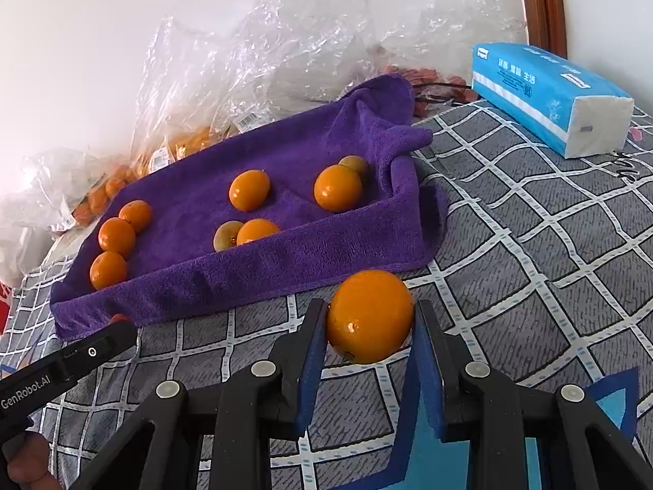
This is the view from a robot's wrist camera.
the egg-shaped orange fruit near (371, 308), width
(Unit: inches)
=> Approximately 1.1 inches.
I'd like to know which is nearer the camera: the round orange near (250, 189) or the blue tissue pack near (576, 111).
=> The blue tissue pack.
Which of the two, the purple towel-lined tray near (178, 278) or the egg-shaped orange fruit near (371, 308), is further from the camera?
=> Farther: the purple towel-lined tray
